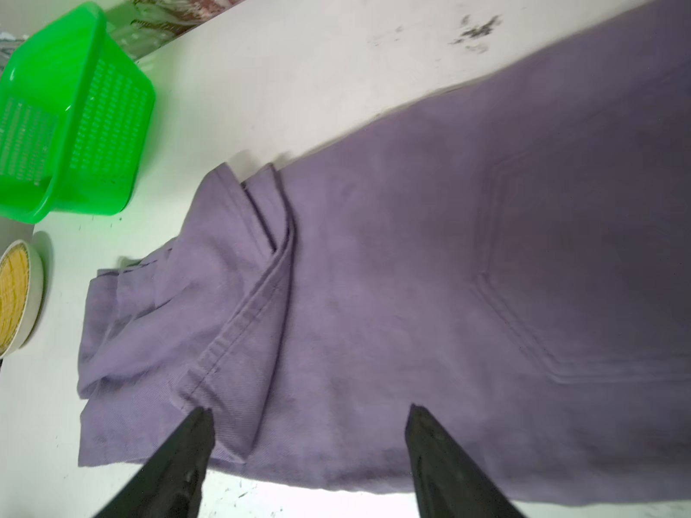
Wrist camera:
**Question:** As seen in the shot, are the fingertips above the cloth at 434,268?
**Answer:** No

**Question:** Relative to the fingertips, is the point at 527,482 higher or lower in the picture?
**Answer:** Lower

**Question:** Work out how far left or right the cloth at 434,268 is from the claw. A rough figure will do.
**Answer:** Right 0.08 meters

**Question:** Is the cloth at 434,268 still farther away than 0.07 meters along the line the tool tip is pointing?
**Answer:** Yes

